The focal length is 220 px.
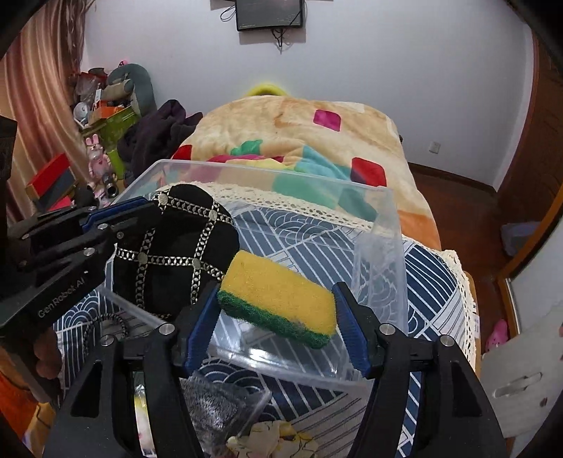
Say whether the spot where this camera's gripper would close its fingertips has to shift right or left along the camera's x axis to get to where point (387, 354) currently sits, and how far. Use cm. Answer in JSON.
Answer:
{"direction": "right", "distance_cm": 3.7}

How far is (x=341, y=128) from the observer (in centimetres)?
56.7

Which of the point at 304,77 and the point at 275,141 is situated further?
the point at 304,77

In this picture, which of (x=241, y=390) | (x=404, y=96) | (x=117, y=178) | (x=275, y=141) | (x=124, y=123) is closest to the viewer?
(x=241, y=390)

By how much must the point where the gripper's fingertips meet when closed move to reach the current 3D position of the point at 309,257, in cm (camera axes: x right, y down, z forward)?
(3.3, -1.4, 8.3)

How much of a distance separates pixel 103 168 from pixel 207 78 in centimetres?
91.6

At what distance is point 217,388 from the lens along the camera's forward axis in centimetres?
11.1

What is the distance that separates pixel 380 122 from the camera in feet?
1.929

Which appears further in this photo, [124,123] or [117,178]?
[124,123]

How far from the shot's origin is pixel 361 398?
0.396ft

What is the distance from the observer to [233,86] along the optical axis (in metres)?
1.198

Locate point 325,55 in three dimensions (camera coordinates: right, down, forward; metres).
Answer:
(0.299, -1.069, 0.956)

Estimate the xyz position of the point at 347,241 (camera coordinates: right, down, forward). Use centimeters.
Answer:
(7.7, 0.7, 22.5)

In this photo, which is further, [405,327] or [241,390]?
[241,390]

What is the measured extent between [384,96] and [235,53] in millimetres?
989

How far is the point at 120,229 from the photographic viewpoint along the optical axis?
11.0 cm

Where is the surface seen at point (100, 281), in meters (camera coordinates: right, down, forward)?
(-0.087, 0.024, 0.081)

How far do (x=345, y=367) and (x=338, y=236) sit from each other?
13.6cm

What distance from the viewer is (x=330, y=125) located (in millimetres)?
565

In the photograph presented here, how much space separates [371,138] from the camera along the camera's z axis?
0.556 metres

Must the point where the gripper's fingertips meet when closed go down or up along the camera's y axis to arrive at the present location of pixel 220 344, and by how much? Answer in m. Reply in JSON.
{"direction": "down", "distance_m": 0.052}

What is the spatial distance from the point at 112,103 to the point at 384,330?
77.14 inches

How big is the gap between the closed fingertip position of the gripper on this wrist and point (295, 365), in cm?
6.6

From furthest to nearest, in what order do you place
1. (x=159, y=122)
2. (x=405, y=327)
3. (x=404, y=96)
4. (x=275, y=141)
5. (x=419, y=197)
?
(x=404, y=96)
(x=159, y=122)
(x=275, y=141)
(x=419, y=197)
(x=405, y=327)

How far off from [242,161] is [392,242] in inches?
11.21

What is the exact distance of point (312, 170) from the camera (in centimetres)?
38.2

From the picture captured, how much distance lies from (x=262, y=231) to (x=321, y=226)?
0.065 metres
